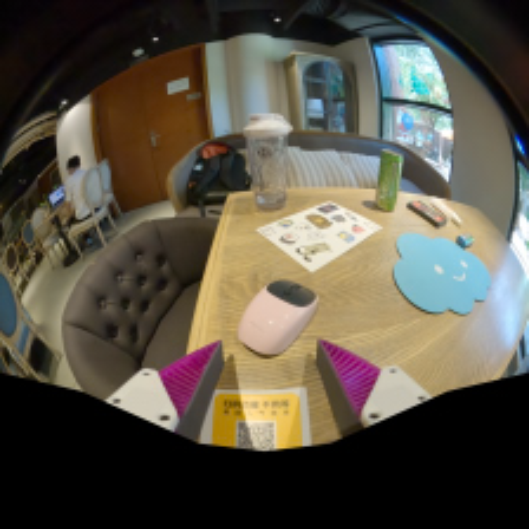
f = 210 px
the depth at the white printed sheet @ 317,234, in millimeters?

366 mm.

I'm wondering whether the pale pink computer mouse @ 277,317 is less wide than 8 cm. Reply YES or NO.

YES.

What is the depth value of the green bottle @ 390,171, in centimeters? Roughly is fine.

37 cm.

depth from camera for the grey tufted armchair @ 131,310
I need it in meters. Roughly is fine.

0.48 m.

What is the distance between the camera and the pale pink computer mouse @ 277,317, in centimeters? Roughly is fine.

21 cm.

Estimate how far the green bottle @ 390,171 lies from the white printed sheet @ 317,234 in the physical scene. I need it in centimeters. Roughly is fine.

25 cm.

